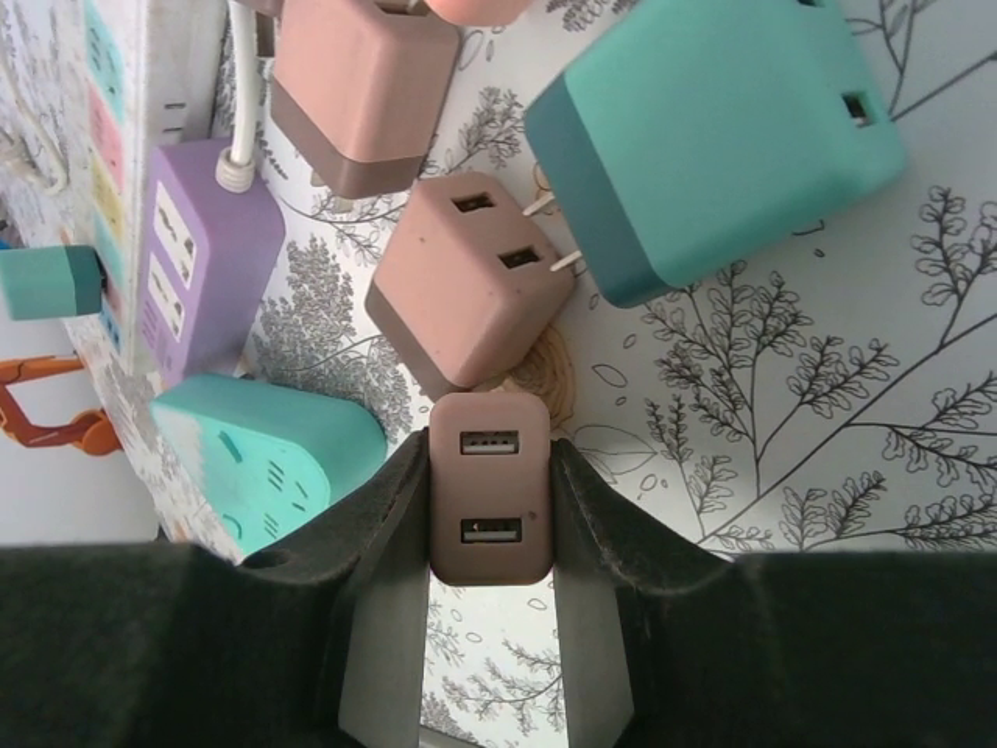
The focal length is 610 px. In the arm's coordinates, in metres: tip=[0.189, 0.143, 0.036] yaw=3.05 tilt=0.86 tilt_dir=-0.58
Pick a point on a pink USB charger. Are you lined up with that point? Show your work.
Pink USB charger: at (491, 521)
Where the gripper would land if lowered straight down: (564, 411)
Offset right in the image ≈ 0.019 m (as if seen from straight overhead; perspective puts the point's pixel left of the landing spot)
Offset up in the image ≈ 0.001 m
Image right, in the arm's axes = (cos(yaw), sin(yaw)) = (cos(3.05), sin(3.05)) = (-0.996, 0.091)
Image up, in the arm's axes = (-sin(yaw), cos(yaw)) = (-0.091, -0.996)
Move = offset right × image right + offset up × image up = 0.019 × (-0.996, 0.091) + 0.001 × (-0.091, -0.996) = (-0.019, 0.001) m
Goal = tip + move = (0.189, 0.143) + (-0.019, 0.001) = (0.170, 0.144) m
Length of the move = √((-0.019)² + 0.001²) = 0.019 m
Lined up (within 0.02 m)? 0.019 < 0.02, so yes
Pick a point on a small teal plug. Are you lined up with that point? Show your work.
Small teal plug: at (44, 281)
Where the gripper would land if lowered straight down: (564, 411)
Offset right in the image ≈ -0.311 m
Offset up in the image ≈ -0.029 m (as if seen from straight overhead; perspective puts the point's pixel above the landing spot)
Image right, in the arm's axes = (cos(yaw), sin(yaw)) = (cos(3.05), sin(3.05)) = (-0.996, 0.091)
Image up, in the arm's axes = (-sin(yaw), cos(yaw)) = (-0.091, -0.996)
Move = offset right × image right + offset up × image up = -0.311 × (-0.996, 0.091) + (-0.029) × (-0.091, -0.996) = (0.312, 0.001) m
Goal = tip + move = (0.189, 0.143) + (0.312, 0.001) = (0.501, 0.144) m
Length of the move = √(0.312² + 0.001²) = 0.312 m
Lined up (within 0.02 m)? 0.312 ≥ 0.02, so no
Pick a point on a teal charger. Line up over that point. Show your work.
Teal charger: at (715, 141)
Where the gripper would land if lowered straight down: (564, 411)
Offset right in the image ≈ 0.045 m
Offset up in the image ≈ 0.076 m
Image right, in the arm's axes = (cos(yaw), sin(yaw)) = (cos(3.05), sin(3.05)) = (-0.996, 0.091)
Image up, in the arm's axes = (-sin(yaw), cos(yaw)) = (-0.091, -0.996)
Move = offset right × image right + offset up × image up = 0.045 × (-0.996, 0.091) + 0.076 × (-0.091, -0.996) = (-0.052, -0.072) m
Goal = tip + move = (0.189, 0.143) + (-0.052, -0.072) = (0.137, 0.071) m
Length of the move = √((-0.052)² + (-0.072)²) = 0.089 m
Already lined up (within 0.02 m)? 0.089 ≥ 0.02, so no
